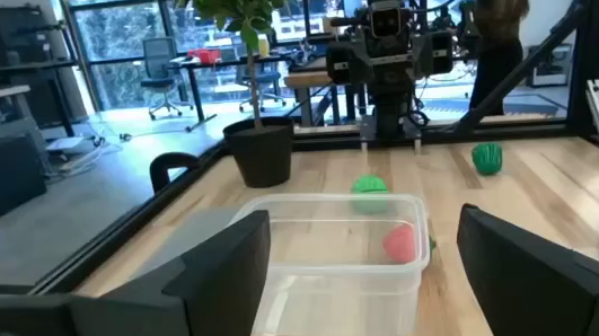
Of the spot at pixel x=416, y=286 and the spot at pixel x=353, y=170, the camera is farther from the spot at pixel x=353, y=170.
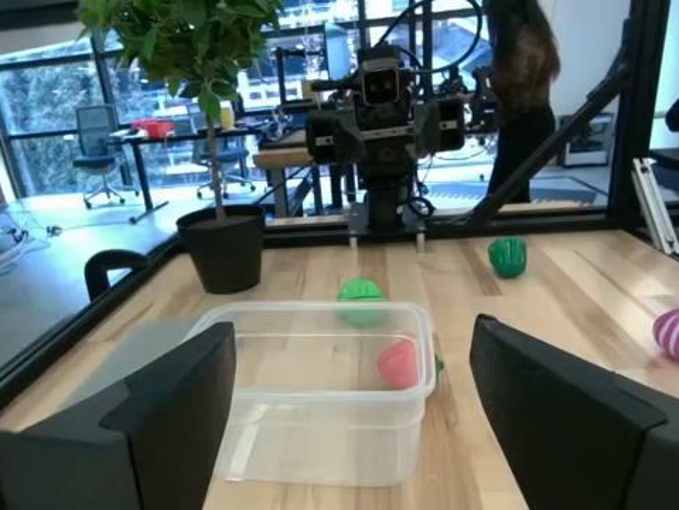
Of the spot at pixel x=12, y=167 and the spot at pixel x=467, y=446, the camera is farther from the spot at pixel x=12, y=167.
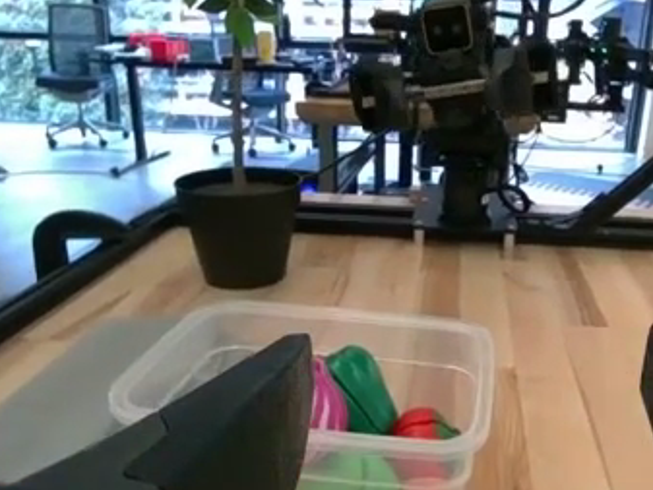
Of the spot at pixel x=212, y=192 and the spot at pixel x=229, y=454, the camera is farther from the spot at pixel x=212, y=192.
